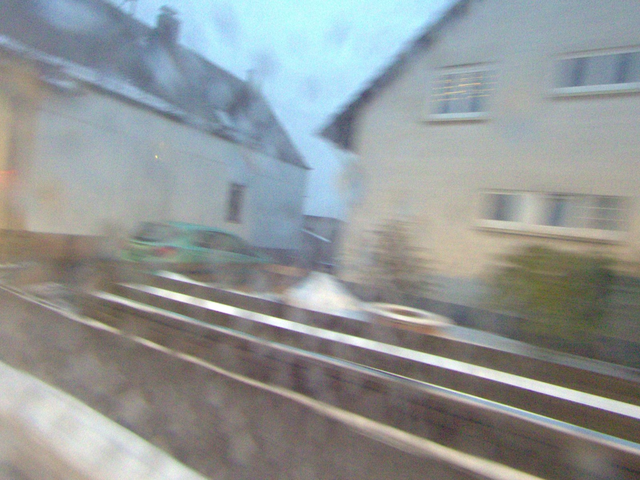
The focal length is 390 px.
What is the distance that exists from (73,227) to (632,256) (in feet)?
41.5

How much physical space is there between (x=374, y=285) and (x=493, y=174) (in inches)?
138

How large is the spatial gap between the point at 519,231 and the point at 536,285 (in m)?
2.66

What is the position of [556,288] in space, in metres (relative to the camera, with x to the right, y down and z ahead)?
(3.42, 0.68, 5.81)

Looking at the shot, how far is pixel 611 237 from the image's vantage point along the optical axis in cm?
754

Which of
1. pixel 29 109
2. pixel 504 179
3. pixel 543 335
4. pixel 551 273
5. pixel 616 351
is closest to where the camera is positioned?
pixel 543 335

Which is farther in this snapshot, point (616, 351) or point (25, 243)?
point (25, 243)

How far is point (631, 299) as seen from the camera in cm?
728

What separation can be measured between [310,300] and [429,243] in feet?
10.1

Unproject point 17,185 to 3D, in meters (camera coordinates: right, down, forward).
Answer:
(-7.18, -1.24, 9.18)

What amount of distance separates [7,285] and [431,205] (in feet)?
28.9

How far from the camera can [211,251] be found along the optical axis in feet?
26.7

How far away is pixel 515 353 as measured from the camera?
6.27 metres

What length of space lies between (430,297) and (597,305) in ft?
11.6

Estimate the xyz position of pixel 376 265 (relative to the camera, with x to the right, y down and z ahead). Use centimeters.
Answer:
(118, 50, 830)

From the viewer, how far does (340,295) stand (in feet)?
28.7

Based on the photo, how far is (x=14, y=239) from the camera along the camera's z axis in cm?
921

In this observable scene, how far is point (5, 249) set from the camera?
9.05m

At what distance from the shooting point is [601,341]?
7.44 meters

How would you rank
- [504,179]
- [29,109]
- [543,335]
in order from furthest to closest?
1. [29,109]
2. [504,179]
3. [543,335]

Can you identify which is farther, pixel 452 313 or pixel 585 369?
pixel 452 313

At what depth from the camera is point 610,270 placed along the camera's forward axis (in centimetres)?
614

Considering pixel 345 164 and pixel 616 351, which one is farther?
pixel 345 164
